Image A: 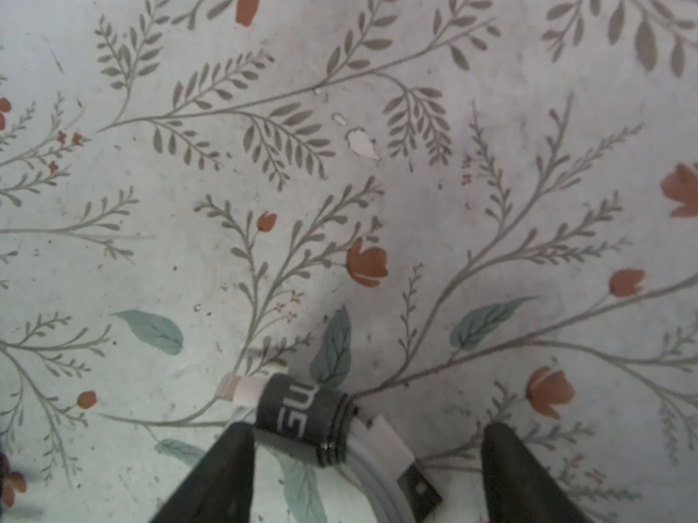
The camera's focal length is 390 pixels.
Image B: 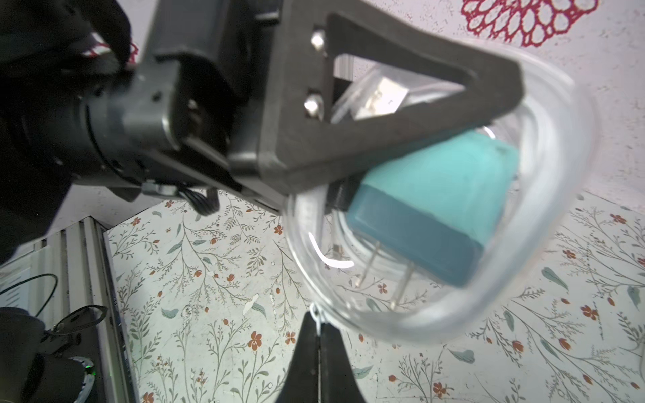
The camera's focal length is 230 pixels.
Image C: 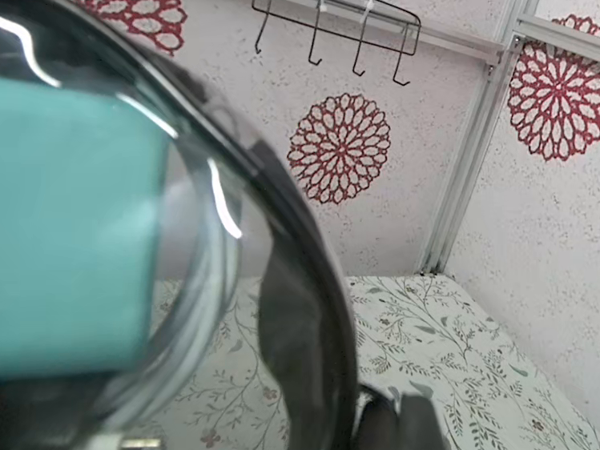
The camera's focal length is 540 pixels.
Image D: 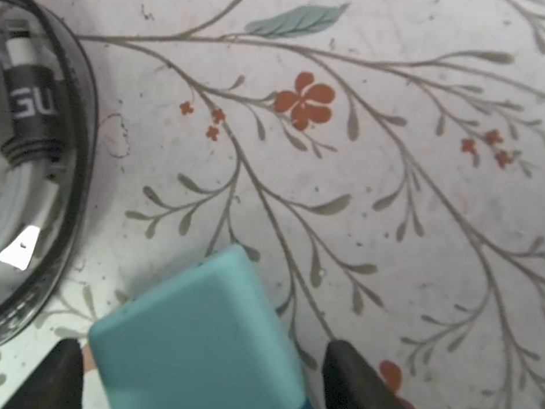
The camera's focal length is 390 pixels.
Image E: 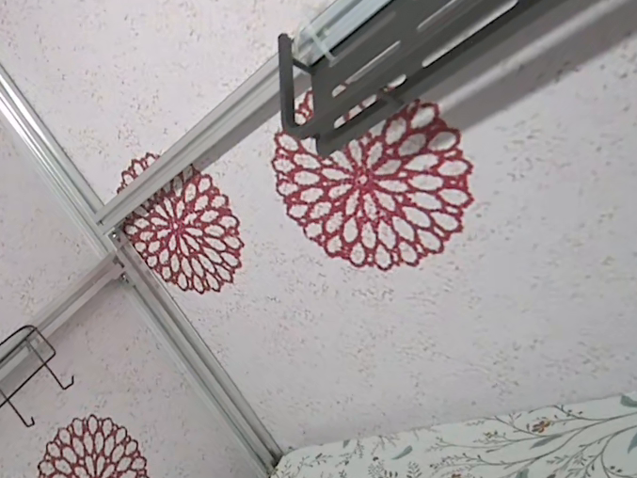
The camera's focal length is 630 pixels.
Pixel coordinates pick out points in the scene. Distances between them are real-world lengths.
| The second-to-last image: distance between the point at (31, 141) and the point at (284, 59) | 74 mm |
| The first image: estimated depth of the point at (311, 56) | 111 mm |
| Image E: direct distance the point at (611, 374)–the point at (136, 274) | 574 mm |
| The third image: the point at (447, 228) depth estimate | 944 mm |
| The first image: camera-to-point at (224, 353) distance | 126 mm |
